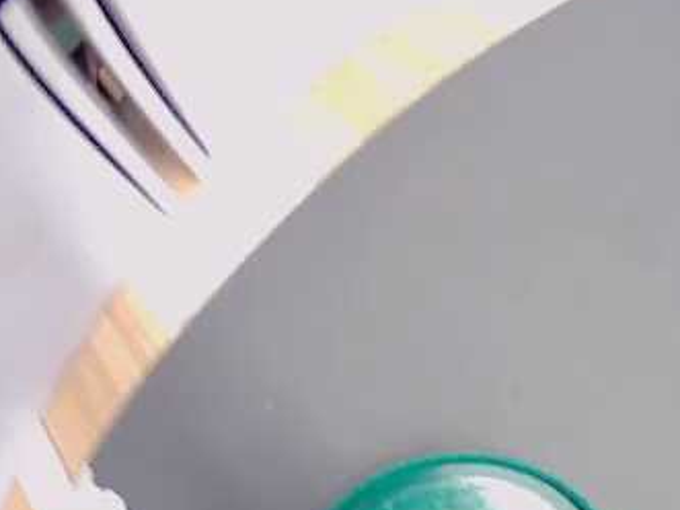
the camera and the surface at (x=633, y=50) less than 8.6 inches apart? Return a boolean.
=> True
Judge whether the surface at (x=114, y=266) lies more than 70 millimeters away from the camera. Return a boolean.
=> True
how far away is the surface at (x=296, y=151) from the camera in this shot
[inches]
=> The depth is 6.9 inches.
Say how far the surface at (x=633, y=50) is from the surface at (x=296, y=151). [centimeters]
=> ~12.1 centimeters
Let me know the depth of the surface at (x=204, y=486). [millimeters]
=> The surface at (x=204, y=486) sits about 147 millimeters away.
